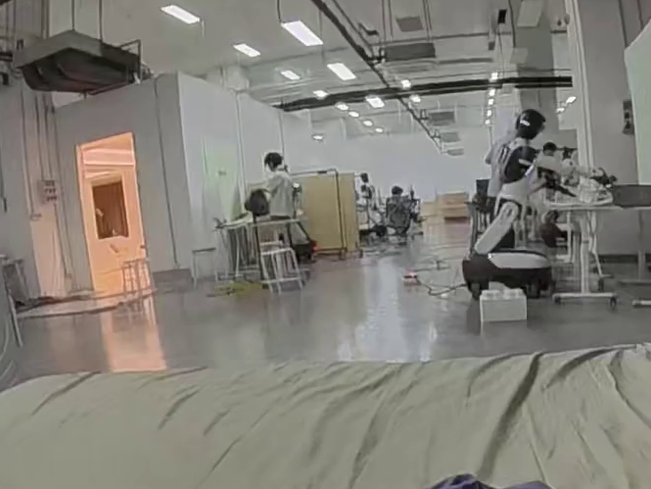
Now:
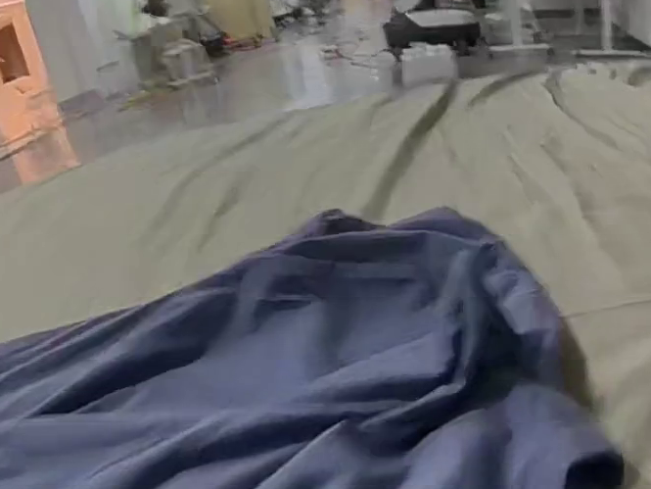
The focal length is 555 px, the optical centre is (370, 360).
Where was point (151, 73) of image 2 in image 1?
[242, 265]
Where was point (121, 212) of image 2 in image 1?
[274, 429]
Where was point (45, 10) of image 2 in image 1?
[153, 179]
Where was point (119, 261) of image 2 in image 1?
[286, 474]
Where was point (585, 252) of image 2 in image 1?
out of view
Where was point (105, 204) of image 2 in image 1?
[255, 417]
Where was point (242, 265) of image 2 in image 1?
out of view
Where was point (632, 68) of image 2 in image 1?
out of view
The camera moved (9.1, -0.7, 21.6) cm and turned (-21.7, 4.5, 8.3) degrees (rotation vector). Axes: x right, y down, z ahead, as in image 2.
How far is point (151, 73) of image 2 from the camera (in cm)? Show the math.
Match in image 1: (242, 265)
Lens distortion: too large to triangulate
Estimated depth ≈ 561.3 cm
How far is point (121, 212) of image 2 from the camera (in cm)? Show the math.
Match in image 1: (274, 429)
Lens distortion: too large to triangulate
Estimated depth ≈ 68.4 cm
